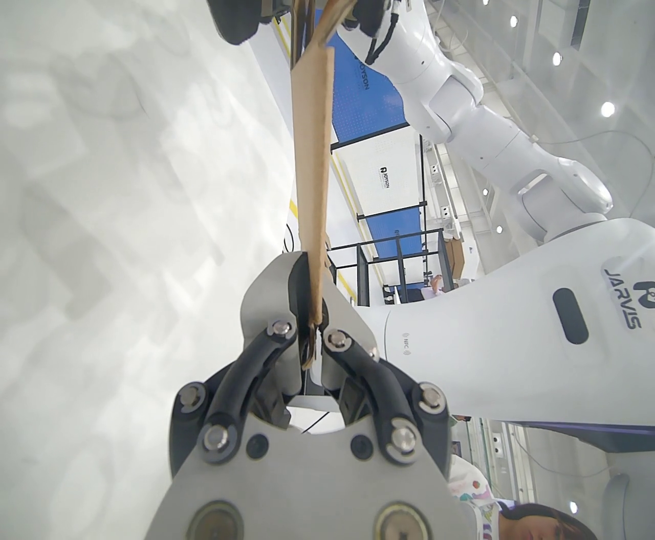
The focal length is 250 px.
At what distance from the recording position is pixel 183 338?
244 mm

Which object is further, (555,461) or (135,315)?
(555,461)

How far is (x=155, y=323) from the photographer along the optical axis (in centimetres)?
21.7

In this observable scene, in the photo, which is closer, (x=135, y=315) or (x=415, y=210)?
(x=135, y=315)

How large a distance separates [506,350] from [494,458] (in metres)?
5.573

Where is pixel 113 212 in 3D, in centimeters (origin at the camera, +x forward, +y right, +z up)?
(19.4, -16.4, 5.1)

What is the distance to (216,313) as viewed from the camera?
11.55 inches

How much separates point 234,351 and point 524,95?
6.032m

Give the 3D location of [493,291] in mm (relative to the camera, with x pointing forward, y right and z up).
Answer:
(375, 282, -27)

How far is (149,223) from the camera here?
8.83 inches

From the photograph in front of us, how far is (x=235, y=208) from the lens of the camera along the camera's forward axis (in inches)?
14.13

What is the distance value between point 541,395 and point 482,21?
21.290 ft

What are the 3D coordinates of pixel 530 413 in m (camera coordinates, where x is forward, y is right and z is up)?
(0.300, 0.286, -0.184)

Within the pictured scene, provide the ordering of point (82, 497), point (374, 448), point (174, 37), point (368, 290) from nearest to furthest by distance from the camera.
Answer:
point (374, 448) → point (82, 497) → point (174, 37) → point (368, 290)

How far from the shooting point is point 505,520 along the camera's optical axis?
0.581 meters

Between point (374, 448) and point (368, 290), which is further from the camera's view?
point (368, 290)

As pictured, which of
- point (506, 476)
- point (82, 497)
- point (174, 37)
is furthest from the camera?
point (506, 476)

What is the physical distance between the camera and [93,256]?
176 millimetres

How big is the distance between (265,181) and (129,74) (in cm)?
25.6

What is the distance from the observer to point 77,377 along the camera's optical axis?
0.155 m

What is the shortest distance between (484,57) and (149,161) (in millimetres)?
6466

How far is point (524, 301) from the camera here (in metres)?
0.325

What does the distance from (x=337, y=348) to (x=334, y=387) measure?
17mm
